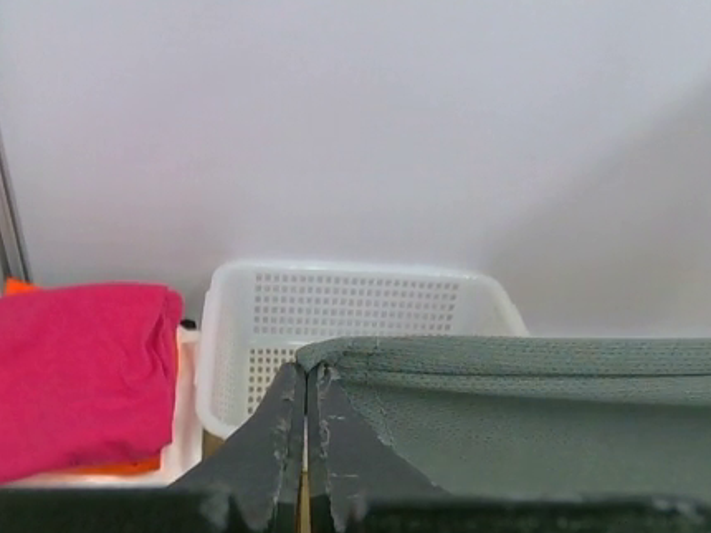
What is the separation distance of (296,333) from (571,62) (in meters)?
0.425

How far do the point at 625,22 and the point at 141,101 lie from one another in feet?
1.548

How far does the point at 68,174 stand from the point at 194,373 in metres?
0.250

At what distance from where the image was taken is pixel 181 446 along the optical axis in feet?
1.934

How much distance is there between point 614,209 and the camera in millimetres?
762

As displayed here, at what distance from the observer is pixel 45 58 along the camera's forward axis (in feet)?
1.961

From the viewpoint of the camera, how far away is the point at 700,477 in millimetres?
205

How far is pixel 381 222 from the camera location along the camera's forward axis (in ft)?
2.441

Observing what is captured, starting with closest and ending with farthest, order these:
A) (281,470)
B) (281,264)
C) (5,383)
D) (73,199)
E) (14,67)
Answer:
(281,470) → (5,383) → (14,67) → (73,199) → (281,264)

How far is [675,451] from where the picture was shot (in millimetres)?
199

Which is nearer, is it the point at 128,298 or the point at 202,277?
the point at 128,298

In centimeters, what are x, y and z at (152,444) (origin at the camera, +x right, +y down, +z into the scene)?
(-17.0, 14.8, 52.2)

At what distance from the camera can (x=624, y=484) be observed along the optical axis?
0.660 ft

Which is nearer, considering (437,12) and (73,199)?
(437,12)

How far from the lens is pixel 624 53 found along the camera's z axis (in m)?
0.652

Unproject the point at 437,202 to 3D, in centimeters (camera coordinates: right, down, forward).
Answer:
(9.0, -7.2, 73.5)

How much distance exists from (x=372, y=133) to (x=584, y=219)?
27.6 centimetres

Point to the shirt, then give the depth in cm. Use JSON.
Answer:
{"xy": [572, 396], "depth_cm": 19.0}
